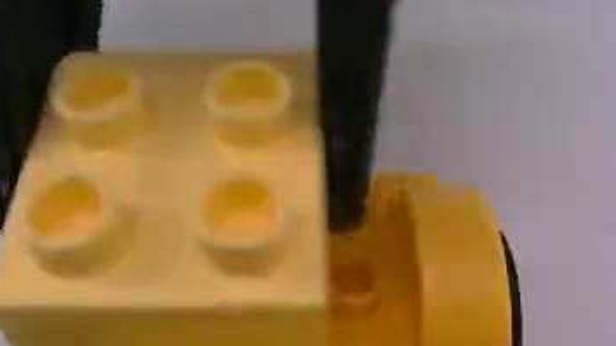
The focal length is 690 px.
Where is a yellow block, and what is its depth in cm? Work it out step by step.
Location: (164, 265)
Opposite edges: (6, 225), (324, 225)
Size in the image = 324 − 6 = 318 px
Real size ≈ 3.2 cm
Distance from the camera = focal length × real size / size in the image = 690 × 3.2 / 318 = 6.9 cm
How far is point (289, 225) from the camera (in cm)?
6.6
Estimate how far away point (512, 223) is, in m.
0.125
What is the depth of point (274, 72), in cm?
7.6
